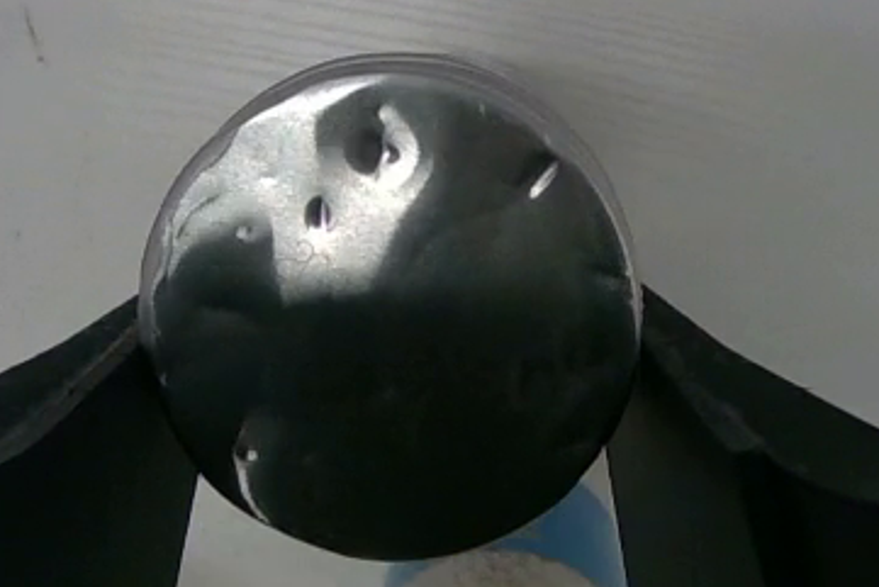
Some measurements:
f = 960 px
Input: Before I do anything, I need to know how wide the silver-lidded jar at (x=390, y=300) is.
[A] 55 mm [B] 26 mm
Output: A
